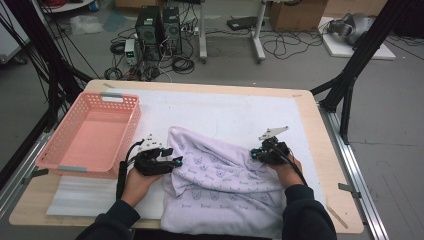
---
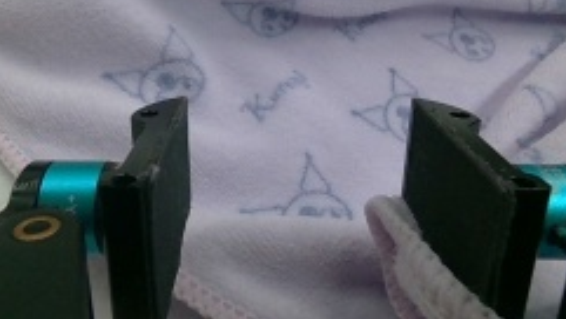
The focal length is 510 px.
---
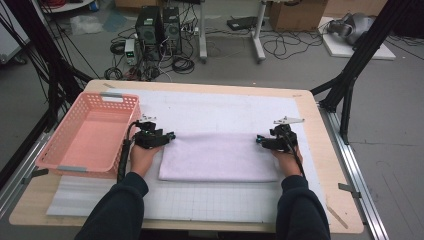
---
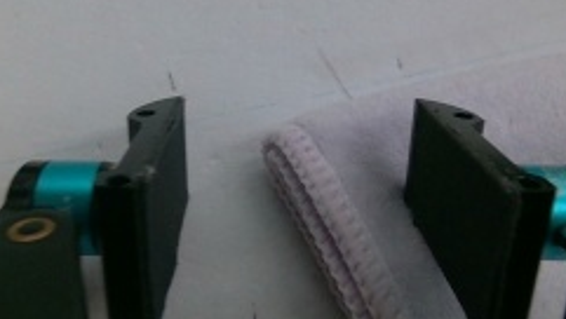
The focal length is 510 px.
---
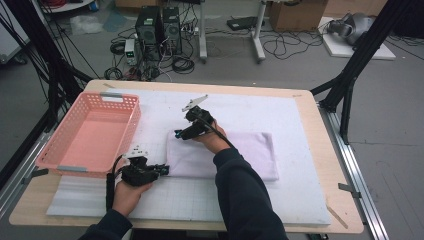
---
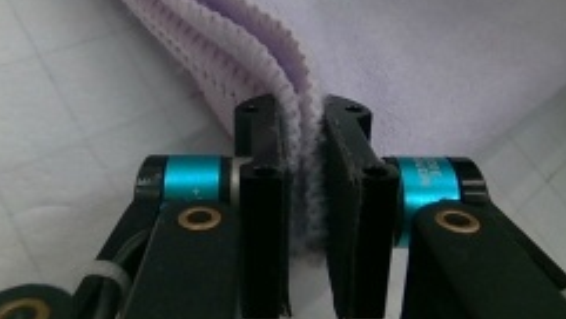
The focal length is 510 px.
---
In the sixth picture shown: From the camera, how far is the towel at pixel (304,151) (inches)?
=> 3.7
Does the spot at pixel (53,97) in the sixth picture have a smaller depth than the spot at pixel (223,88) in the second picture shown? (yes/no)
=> yes
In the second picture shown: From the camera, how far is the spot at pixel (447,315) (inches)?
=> 3.3
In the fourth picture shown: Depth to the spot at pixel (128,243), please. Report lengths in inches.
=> 2.6
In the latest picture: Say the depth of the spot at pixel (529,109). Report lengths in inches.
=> 7.1
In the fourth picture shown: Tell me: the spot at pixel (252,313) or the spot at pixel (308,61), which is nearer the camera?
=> spot at pixel (252,313)
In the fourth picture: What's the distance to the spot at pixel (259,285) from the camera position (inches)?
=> 4.1
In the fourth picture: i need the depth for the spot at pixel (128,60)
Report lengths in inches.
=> 4.7
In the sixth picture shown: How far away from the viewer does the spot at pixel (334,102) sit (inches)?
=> 3.8
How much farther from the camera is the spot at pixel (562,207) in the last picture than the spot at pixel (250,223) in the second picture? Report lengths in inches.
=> 1.9
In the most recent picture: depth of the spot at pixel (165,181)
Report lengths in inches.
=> 3.1
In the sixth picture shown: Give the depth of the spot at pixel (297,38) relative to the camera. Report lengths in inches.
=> 3.8
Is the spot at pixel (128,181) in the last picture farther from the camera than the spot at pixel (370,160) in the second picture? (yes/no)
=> no
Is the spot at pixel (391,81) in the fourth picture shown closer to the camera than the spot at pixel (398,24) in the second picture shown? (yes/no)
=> yes
